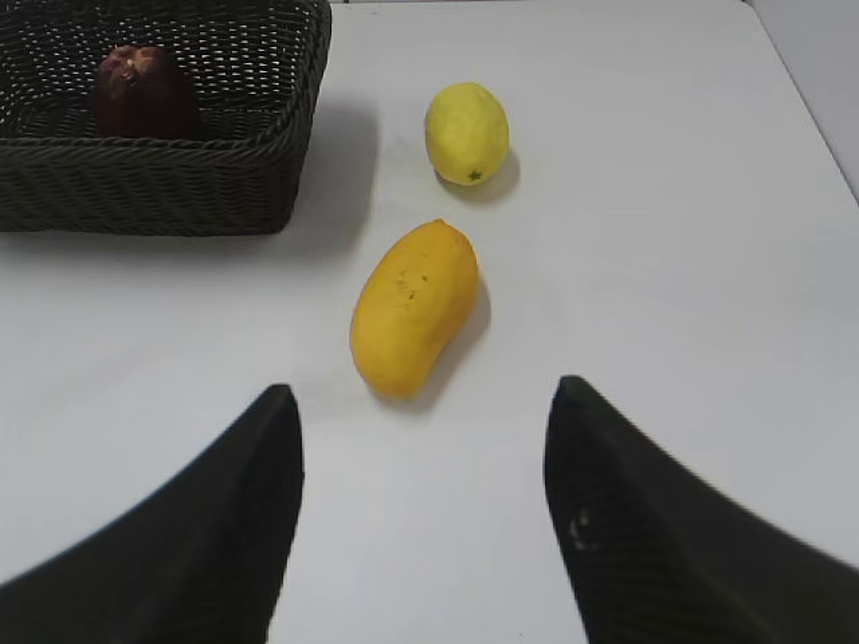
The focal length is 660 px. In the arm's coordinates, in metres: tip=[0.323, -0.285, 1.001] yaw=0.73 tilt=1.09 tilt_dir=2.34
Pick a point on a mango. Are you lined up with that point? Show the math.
Mango: pixel (414, 306)
Going straight down, the gripper lands: below the image
Offset right in the image: about -0.016 m
Offset up in the image: about 0.165 m
Image right, in the arm's axes = (cos(yaw), sin(yaw)) = (cos(0.73), sin(0.73)) = (0.745, 0.667)
Image up, in the arm's axes = (-sin(yaw), cos(yaw)) = (-0.667, 0.745)
Move = offset right * image right + offset up * image up = -0.016 * (0.745, 0.667) + 0.165 * (-0.667, 0.745) = (-0.122, 0.112) m
Target = tip + move = (0.323, -0.285) + (-0.122, 0.112) = (0.201, -0.173) m
Distance to move = sqrt((-0.122)^2 + 0.112^2) = 0.166 m
Lined up (within 0.02 m)? 0.166 >= 0.02, so no
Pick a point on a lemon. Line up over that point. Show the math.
Lemon: pixel (469, 132)
Going straight down, the gripper lands: below the image
Offset right in the image: about 0.022 m
Offset up in the image: about 0.308 m
Image right, in the arm's axes = (cos(yaw), sin(yaw)) = (cos(0.73), sin(0.73)) = (0.745, 0.667)
Image up, in the arm's axes = (-sin(yaw), cos(yaw)) = (-0.667, 0.745)
Move = offset right * image right + offset up * image up = 0.022 * (0.745, 0.667) + 0.308 * (-0.667, 0.745) = (-0.189, 0.244) m
Target = tip + move = (0.323, -0.285) + (-0.189, 0.244) = (0.134, -0.041) m
Distance to move = sqrt((-0.189)^2 + 0.244^2) = 0.309 m
Lined up before moving (within 0.02 m)? 0.309 >= 0.02, so no
